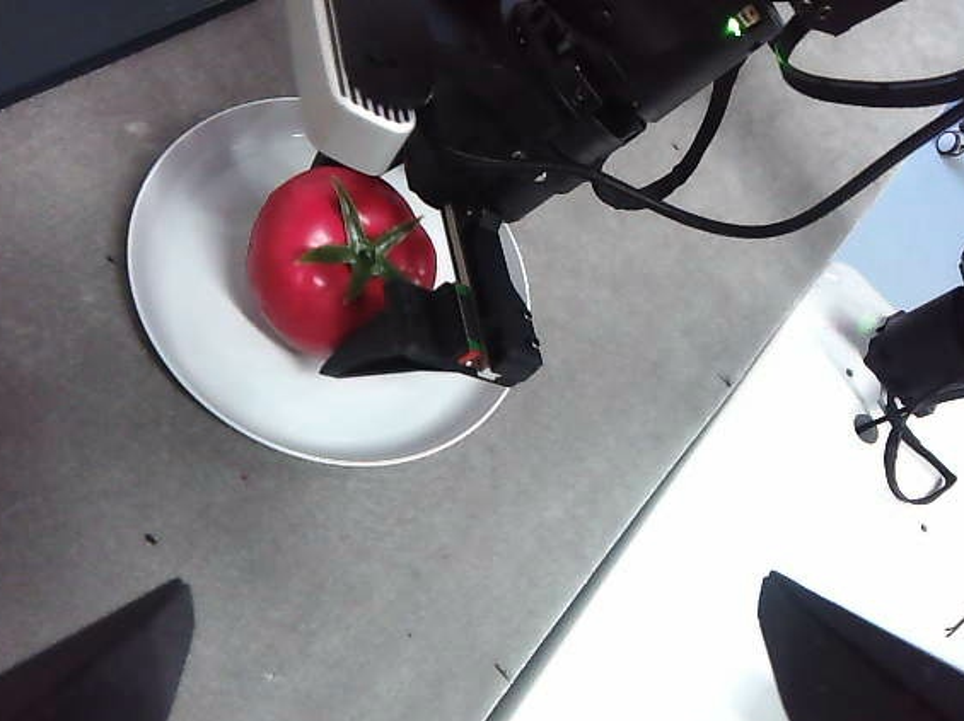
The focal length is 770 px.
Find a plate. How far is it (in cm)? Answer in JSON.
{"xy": [202, 196], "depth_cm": 35.6}
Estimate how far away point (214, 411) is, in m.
0.319
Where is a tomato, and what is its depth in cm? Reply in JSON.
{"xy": [335, 230], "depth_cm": 31.4}
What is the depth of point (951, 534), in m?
0.494
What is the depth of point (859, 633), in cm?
9.8
